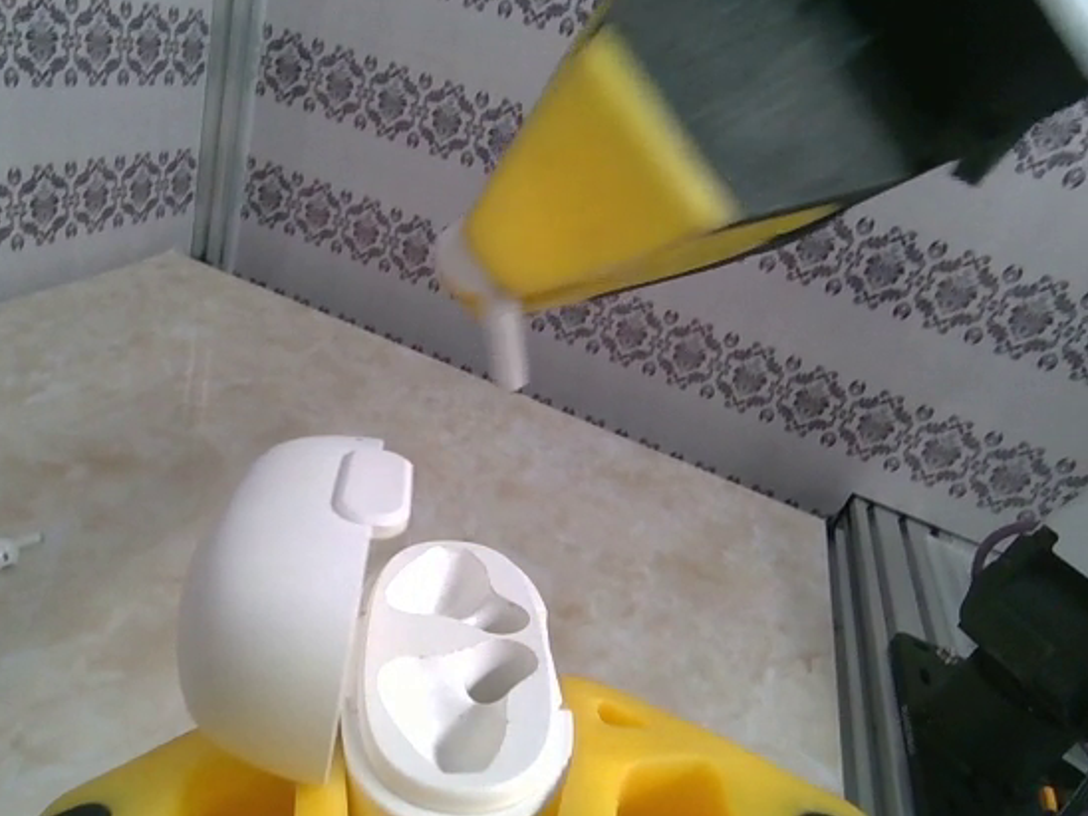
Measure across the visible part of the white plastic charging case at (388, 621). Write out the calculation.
True span ≈ 3.4 cm
Opposite edges: (191, 579), (550, 656)
Apparent span = √((550 − 191)² + (656 − 579)²) = 367 px
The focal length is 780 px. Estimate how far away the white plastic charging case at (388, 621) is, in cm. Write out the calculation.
Depth = focal length × true span ÷ apparent span = 780 × 3.4 ÷ 367 = 7.2 cm
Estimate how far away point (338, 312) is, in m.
0.881
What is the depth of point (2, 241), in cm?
65.1
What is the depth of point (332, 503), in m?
0.073
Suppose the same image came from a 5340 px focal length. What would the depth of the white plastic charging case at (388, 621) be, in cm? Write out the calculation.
Depth = focal length × true span ÷ apparent span = 5340 × 3.4 ÷ 367 = 49.5 cm
